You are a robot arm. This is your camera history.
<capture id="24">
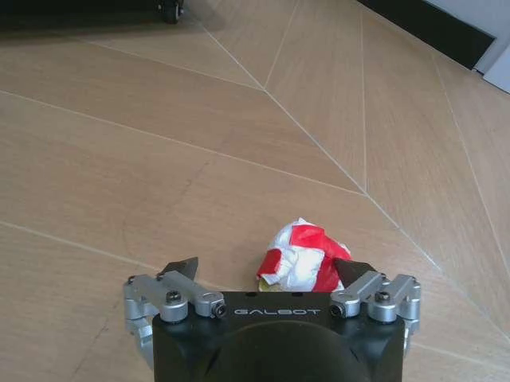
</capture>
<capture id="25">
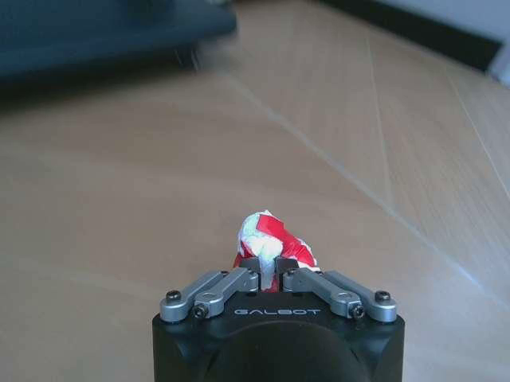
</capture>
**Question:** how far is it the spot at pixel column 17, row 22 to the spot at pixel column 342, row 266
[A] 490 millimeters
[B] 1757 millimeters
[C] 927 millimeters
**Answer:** A

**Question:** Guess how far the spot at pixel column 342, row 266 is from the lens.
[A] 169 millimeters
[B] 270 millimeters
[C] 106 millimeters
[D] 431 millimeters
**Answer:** B

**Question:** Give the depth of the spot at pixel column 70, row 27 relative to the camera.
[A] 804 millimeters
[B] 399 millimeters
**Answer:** B

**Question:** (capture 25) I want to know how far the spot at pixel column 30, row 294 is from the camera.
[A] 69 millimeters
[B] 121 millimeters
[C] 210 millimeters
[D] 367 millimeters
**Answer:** C

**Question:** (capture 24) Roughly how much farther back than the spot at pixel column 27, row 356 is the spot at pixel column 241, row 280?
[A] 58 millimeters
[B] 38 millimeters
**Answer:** A

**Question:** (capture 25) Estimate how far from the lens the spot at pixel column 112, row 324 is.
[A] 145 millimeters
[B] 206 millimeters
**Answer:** B

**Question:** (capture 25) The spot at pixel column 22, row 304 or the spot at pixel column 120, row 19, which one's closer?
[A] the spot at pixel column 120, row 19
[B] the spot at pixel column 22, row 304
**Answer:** B

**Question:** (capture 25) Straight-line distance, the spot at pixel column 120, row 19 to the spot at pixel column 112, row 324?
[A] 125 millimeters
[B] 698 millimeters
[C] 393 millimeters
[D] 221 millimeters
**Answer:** C

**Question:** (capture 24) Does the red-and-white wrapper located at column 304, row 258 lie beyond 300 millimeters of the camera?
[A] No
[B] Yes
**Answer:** A

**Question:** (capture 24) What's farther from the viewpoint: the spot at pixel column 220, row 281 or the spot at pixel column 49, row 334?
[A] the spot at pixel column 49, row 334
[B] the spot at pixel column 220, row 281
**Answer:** B

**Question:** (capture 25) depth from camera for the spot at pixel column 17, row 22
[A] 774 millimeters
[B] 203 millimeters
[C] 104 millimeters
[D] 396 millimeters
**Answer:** D

